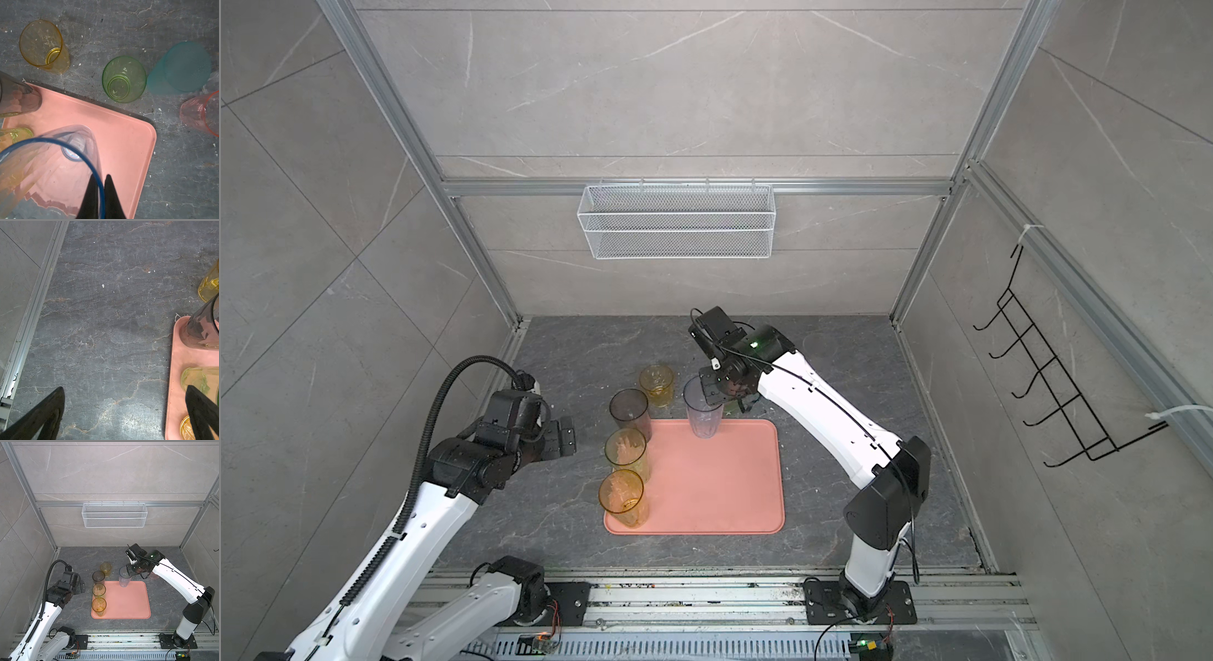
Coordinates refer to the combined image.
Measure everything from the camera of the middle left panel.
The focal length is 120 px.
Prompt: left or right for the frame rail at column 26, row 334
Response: For the frame rail at column 26, row 334, it's left.

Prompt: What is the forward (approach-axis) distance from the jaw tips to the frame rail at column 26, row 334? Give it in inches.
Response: It's 9.2 in.

